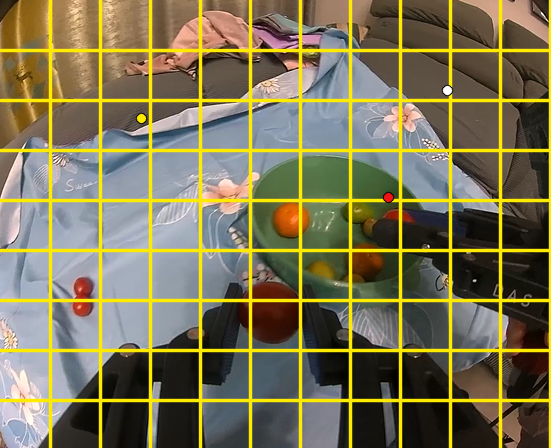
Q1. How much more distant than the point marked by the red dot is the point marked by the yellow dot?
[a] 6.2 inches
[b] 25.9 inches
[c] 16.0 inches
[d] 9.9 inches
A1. a

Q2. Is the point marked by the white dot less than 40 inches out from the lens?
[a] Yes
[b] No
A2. a

